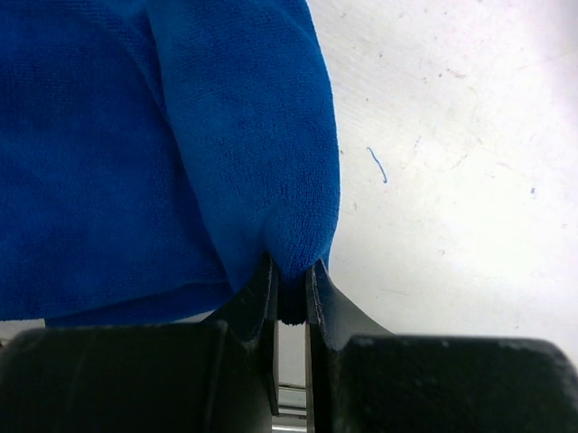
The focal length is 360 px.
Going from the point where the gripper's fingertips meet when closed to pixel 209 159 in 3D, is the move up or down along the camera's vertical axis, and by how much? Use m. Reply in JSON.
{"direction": "up", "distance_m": 0.043}

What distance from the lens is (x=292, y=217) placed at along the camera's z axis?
131 millimetres

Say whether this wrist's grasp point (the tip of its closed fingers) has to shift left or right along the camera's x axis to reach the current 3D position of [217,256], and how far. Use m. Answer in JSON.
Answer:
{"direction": "left", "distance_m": 0.034}

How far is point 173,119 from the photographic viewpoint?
147 mm

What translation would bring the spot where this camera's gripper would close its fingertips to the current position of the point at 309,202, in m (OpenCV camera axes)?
(0.006, -0.025, -0.016)

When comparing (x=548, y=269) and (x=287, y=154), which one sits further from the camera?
(x=548, y=269)

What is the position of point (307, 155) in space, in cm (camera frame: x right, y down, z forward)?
(0.4, -2.6, 13.7)

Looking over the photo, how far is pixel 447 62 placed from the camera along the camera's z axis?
0.233 m

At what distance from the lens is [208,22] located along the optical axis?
0.143 meters

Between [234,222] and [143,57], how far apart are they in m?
0.083

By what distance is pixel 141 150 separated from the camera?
15.3 cm

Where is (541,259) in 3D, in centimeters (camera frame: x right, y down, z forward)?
(18.4, 2.8, 26.4)

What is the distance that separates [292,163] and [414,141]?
120mm

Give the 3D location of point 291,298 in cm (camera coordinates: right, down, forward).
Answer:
(-0.2, 2.7, 12.8)

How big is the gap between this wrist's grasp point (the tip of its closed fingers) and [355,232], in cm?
7.0

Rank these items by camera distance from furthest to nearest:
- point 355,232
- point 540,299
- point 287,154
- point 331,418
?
1. point 540,299
2. point 355,232
3. point 287,154
4. point 331,418

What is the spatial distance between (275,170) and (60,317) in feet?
0.347

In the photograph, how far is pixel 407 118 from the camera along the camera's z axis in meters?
0.221

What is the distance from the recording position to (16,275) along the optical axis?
0.438 feet

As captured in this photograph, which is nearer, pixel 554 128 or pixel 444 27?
pixel 444 27

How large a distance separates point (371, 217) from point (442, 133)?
0.254 feet

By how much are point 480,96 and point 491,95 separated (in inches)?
0.45

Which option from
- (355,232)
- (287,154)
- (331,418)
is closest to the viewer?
(331,418)

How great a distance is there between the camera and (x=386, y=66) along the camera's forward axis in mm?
216

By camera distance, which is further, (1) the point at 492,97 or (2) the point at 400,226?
(1) the point at 492,97

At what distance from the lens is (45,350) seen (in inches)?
1.28

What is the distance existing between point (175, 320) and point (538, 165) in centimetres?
27.2
